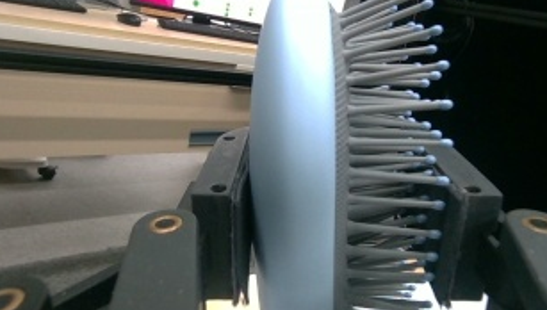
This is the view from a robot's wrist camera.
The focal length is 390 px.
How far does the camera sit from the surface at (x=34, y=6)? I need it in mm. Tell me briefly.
1202mm, roughly.

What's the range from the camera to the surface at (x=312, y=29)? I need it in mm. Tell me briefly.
About 82mm.

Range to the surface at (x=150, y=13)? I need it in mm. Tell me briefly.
Roughly 1499mm.

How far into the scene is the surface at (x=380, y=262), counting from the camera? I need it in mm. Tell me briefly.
Looks like 90mm.

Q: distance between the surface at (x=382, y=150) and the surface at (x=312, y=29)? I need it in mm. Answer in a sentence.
That's roughly 34mm.

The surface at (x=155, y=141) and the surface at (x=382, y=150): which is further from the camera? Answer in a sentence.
The surface at (x=155, y=141) is more distant.

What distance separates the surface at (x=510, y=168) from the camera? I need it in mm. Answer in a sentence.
I'd say 1159mm.

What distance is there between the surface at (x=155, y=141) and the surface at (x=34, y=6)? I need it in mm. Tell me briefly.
Looks like 560mm.

